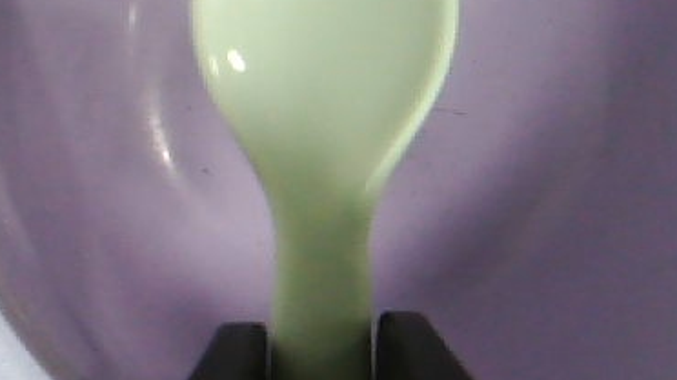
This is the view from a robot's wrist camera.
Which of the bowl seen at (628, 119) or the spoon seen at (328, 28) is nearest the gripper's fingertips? the spoon
